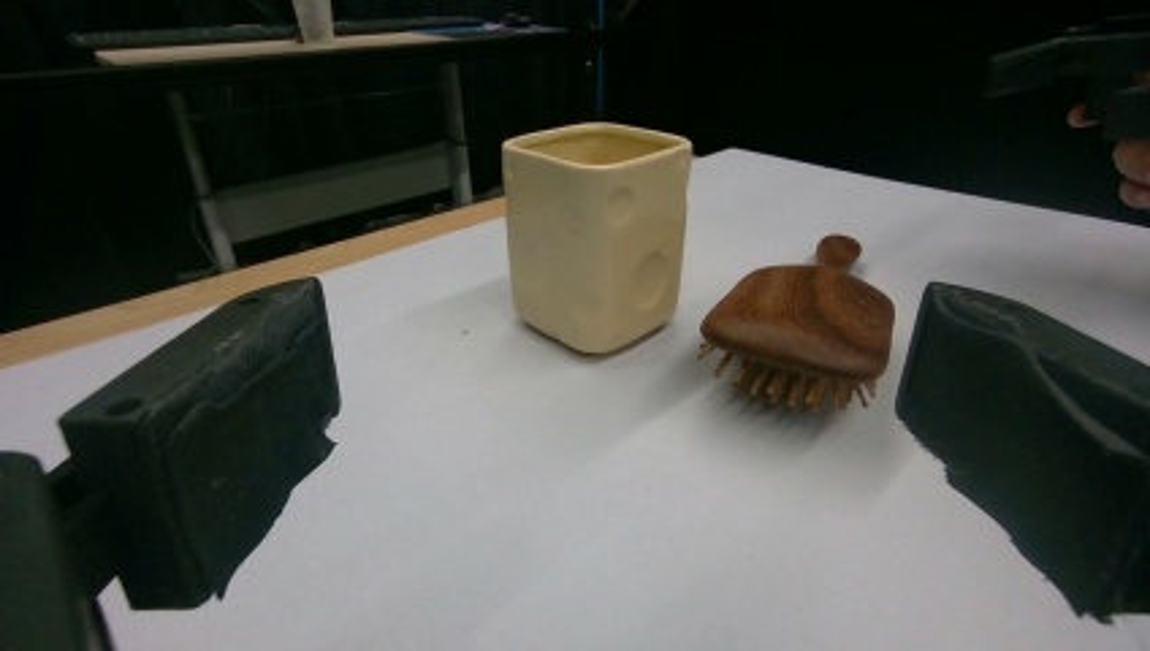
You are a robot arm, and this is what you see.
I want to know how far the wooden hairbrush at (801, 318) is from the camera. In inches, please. 10.5 in.
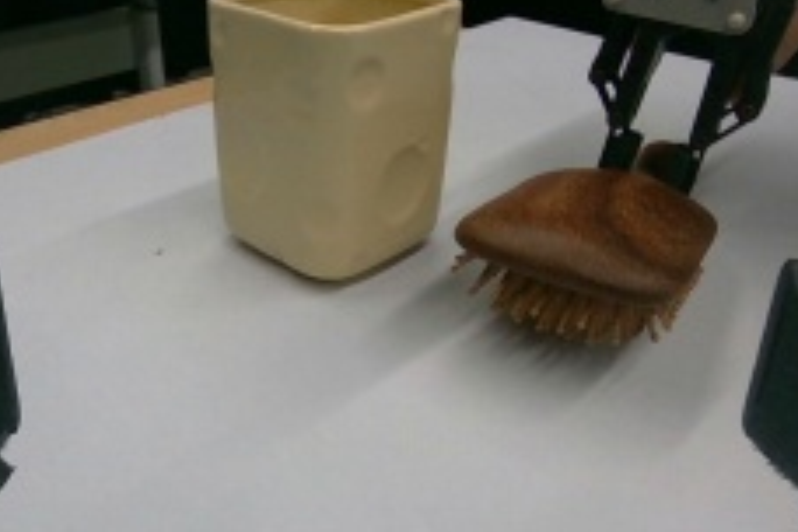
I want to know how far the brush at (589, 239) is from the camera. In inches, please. 10.3 in.
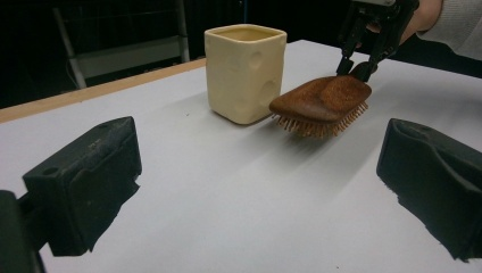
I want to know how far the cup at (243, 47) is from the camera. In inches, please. 10.4 in.
